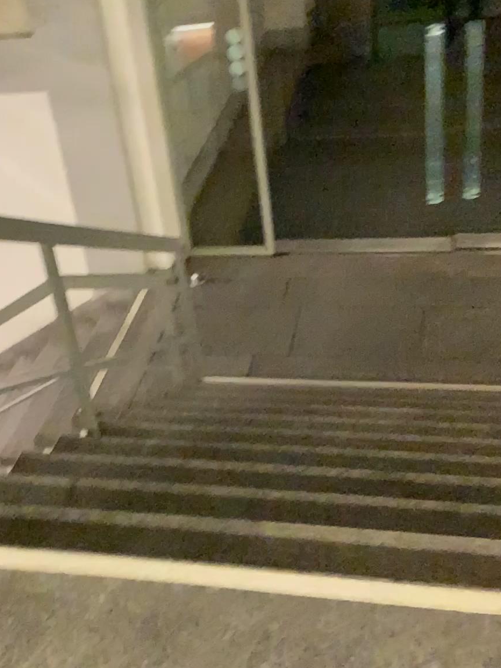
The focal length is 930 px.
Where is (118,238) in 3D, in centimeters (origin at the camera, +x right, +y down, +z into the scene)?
(-54, -39, 376)

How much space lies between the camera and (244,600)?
186cm

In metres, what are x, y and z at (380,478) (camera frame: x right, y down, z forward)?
(0.39, 0.43, 2.85)

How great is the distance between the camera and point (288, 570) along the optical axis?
2.01 metres

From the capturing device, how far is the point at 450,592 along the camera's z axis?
1897mm

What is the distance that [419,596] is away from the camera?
188cm

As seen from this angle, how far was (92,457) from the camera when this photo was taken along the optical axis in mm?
3088

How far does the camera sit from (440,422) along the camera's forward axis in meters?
3.81

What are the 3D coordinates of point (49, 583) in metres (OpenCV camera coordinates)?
(-0.42, 0.51, 1.91)

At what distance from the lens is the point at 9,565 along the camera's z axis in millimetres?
1955

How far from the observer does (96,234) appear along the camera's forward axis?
3.51 m

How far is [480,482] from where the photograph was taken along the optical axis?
2.78 meters

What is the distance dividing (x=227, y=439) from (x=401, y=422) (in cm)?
80
